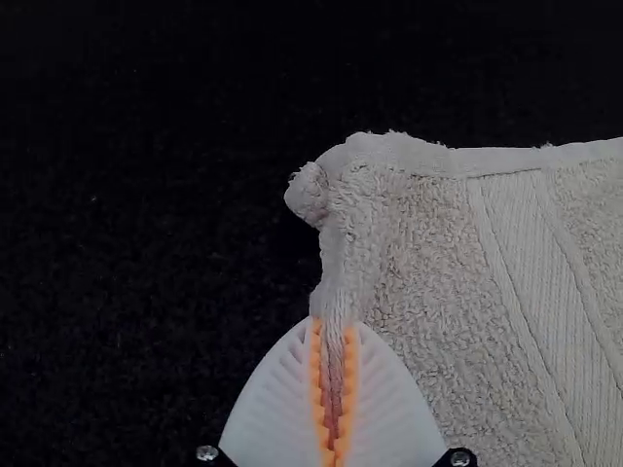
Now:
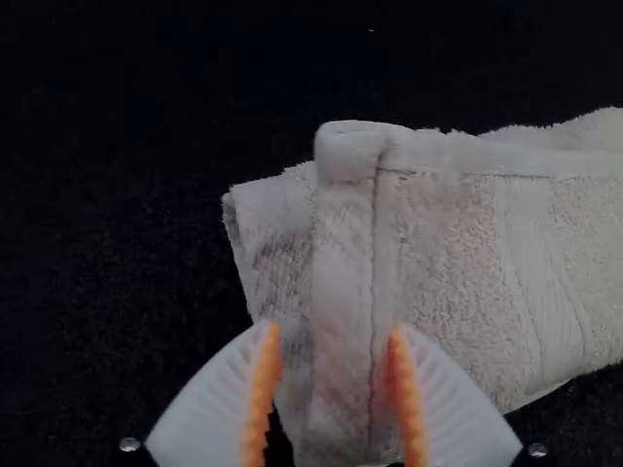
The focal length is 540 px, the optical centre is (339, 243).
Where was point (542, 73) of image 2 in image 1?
out of view
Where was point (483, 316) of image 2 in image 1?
moved
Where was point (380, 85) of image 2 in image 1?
out of view
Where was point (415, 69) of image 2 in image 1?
out of view
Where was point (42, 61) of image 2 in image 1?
out of view
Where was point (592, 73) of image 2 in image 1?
out of view
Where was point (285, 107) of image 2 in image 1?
out of view
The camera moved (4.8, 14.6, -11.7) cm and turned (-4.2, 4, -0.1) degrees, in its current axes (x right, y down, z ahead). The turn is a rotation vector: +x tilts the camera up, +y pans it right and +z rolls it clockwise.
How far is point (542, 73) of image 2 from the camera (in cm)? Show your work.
In image 1: out of view, so can't triangulate
Depth: about 23.5 cm
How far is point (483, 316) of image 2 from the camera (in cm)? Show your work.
In image 1: it moved, so can't triangulate
Depth: about 14.3 cm
